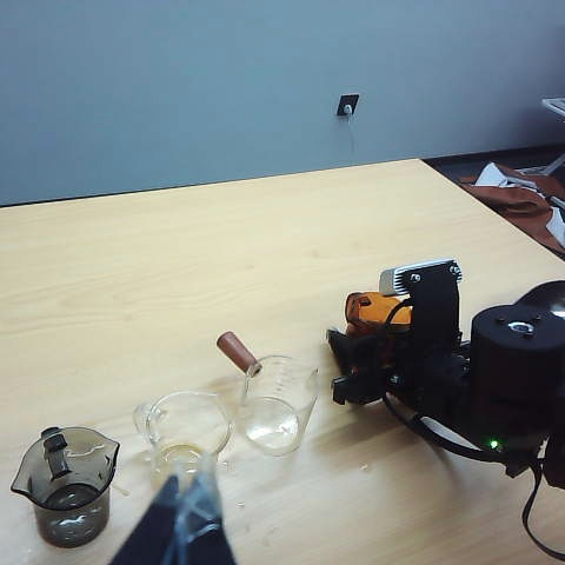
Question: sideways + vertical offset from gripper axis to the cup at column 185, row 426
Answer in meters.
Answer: 0.036 m left / 0.244 m down

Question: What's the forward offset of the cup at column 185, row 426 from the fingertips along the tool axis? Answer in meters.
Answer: Approx. 0.271 m

